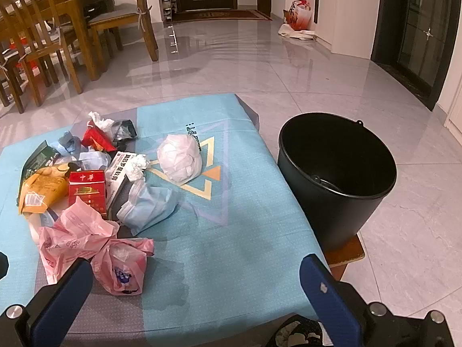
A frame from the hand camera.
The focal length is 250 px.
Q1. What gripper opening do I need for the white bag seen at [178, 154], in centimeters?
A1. I'd estimate 6.4 centimeters.

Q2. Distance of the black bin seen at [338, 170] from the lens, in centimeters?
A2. About 46.4 centimeters from the camera.

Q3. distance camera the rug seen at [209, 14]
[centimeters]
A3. The depth is 305.5 centimeters.

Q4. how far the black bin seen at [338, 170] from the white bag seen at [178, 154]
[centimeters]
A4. Around 34.1 centimeters, point to point.

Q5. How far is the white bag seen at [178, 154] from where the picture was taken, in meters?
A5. It's roughly 0.361 meters from the lens.

